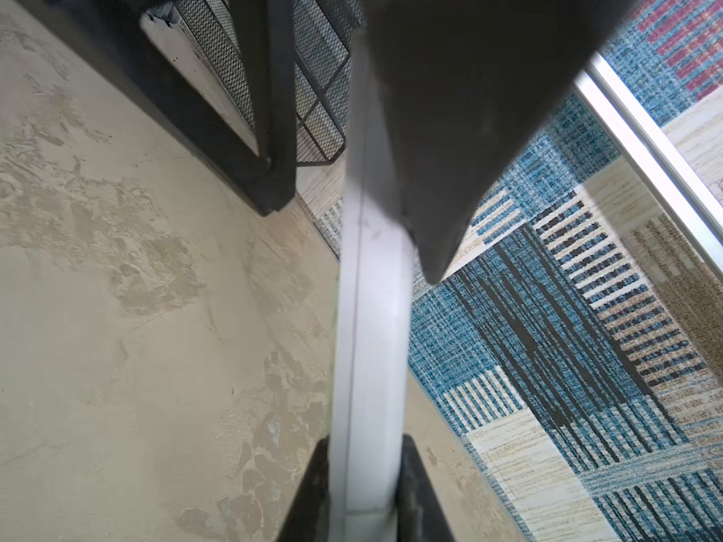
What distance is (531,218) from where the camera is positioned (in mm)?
449

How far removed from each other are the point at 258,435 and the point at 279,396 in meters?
0.04

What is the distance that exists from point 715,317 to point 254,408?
1.662 feet

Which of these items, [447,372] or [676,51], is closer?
[676,51]

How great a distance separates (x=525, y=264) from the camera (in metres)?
0.47

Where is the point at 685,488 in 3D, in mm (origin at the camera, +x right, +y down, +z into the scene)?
(412, 258, 440)

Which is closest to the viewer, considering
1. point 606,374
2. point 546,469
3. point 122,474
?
point 122,474

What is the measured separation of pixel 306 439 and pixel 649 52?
1.683 feet

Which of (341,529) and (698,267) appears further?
(698,267)

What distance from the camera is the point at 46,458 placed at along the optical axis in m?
0.21

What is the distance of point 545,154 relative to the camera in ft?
1.39

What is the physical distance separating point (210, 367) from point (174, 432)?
58mm

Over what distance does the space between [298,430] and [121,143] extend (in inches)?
13.42

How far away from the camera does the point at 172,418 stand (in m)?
0.27

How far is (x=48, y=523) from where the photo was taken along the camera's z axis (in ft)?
0.66

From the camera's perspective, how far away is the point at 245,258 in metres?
0.41

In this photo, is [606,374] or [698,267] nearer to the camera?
[698,267]

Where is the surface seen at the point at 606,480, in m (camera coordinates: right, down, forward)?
(0.340, 0.271, 0.480)

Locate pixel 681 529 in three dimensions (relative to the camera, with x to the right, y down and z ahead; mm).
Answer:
(417, 315, 452)

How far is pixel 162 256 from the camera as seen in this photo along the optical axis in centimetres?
33.6

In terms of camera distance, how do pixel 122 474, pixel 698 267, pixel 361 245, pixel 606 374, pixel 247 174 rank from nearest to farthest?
pixel 361 245 → pixel 247 174 → pixel 122 474 → pixel 698 267 → pixel 606 374

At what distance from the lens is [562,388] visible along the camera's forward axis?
0.48m

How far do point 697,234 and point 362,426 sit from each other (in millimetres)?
409
